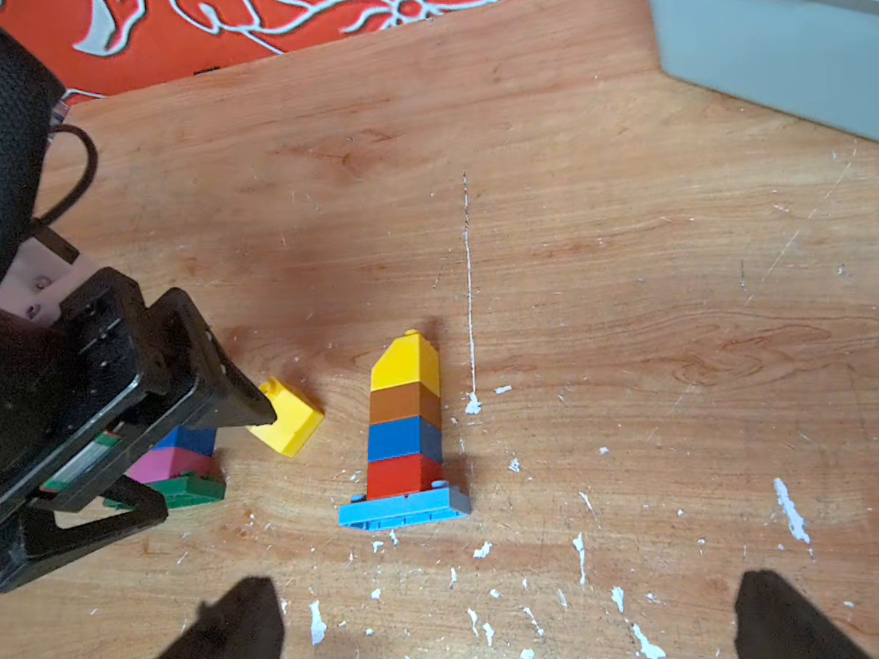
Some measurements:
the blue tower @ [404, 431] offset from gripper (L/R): 5.9 centimetres to the left
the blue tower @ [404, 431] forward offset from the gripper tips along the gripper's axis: 17.0 centimetres
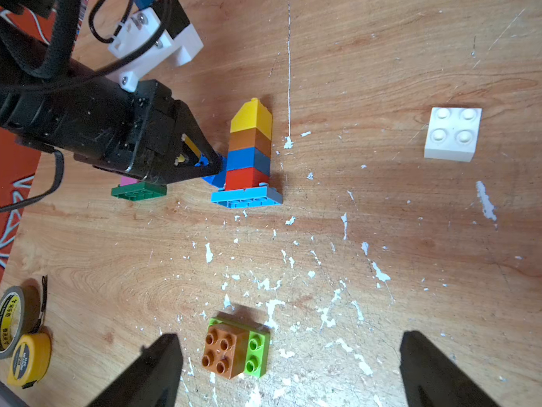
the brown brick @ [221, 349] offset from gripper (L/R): 5.8 centimetres to the left
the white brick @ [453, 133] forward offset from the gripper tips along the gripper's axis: 12.9 centimetres
